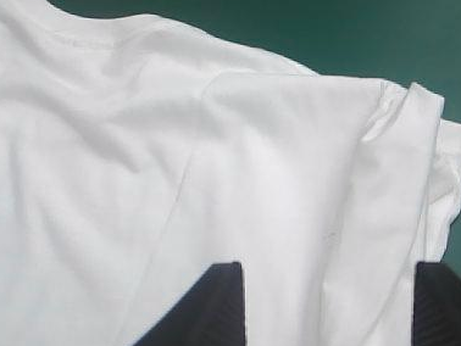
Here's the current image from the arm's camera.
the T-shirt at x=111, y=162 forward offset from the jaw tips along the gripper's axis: 0.283 meters.
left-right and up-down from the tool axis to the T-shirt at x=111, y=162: Left by 0.144 meters and down by 0.084 meters.
